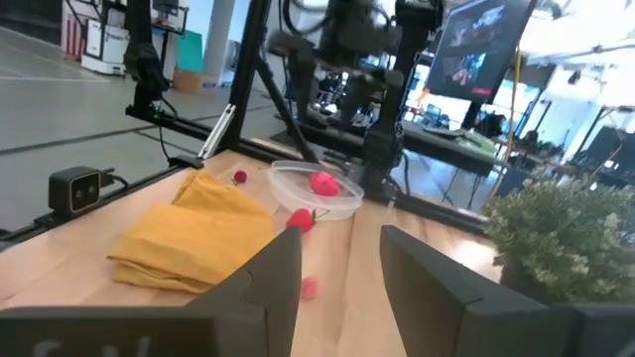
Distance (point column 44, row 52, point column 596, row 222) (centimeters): 659.7
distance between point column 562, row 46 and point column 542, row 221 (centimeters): 534.2
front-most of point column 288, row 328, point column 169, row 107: point column 288, row 328
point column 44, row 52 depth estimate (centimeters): 482.1
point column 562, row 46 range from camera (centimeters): 431.2
